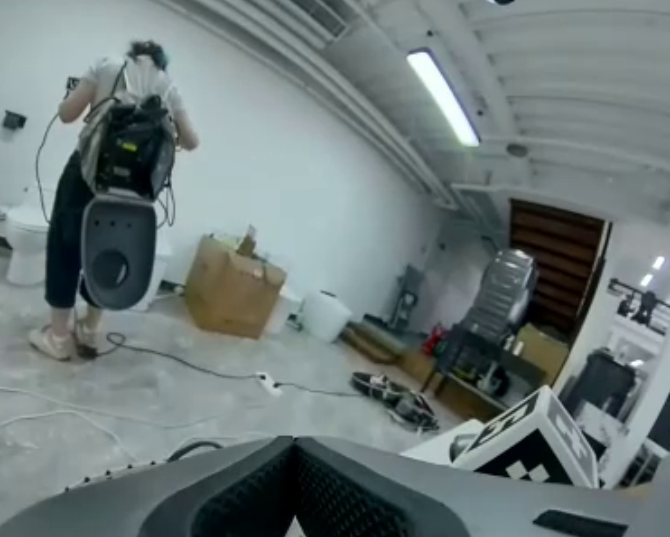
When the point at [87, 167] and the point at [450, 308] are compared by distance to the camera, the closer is the point at [87, 167].
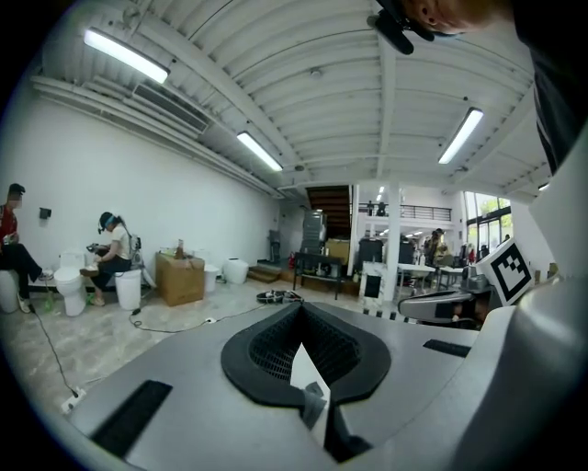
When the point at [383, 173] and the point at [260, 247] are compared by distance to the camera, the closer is the point at [383, 173].
